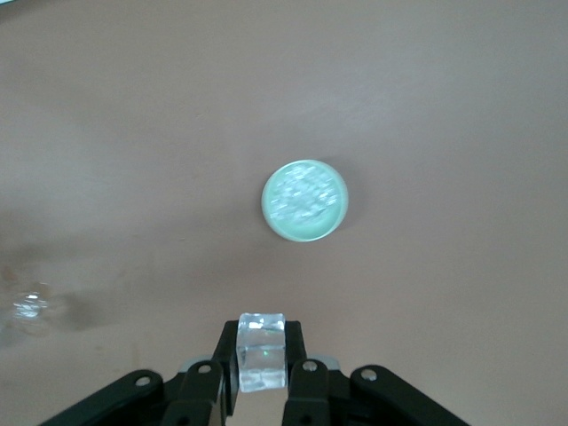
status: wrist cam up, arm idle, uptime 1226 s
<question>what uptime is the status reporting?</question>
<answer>The reported uptime is 1226 s.</answer>
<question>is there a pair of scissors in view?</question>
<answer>No, none visible</answer>
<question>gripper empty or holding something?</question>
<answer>Holding something</answer>
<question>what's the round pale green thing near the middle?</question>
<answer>It's a small bowl or dish with clear, shiny stuff in it.</answer>
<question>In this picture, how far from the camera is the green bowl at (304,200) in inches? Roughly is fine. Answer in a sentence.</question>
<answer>The camera is 23 inches from the green bowl at (304,200).</answer>
